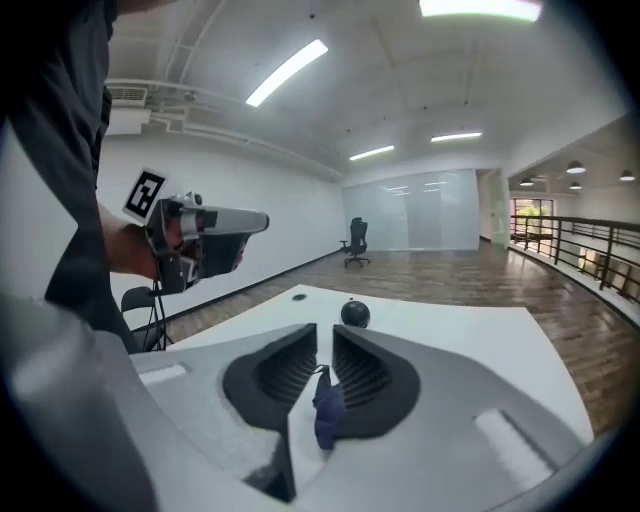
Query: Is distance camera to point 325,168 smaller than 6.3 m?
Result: yes
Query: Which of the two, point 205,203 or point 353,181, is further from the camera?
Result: point 353,181
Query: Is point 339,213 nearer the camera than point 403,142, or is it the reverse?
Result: point 403,142
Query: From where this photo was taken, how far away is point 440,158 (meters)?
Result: 3.13 m
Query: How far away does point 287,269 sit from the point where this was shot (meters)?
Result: 3.42 m
